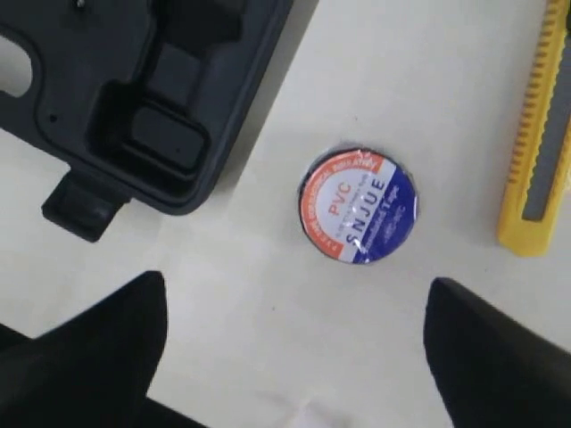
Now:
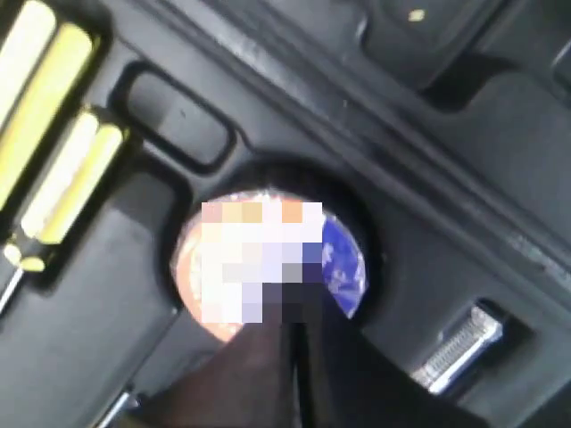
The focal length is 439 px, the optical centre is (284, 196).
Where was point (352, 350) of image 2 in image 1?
on the gripper
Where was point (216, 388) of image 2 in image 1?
on the gripper
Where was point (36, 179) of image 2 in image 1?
out of view
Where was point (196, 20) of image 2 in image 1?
out of view
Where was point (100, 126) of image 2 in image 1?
out of view
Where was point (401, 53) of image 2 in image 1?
out of view
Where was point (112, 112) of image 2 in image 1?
out of view
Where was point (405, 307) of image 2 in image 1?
out of view
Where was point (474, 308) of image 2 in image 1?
out of view
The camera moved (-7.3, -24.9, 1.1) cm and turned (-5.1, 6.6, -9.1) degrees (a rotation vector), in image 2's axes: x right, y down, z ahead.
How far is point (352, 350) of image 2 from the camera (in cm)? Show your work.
Match in image 1: it moves with the camera, so can't triangulate
Estimated depth ≈ 7.8 cm
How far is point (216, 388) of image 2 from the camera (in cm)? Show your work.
Match in image 1: it moves with the camera, so can't triangulate
Estimated depth ≈ 6.3 cm
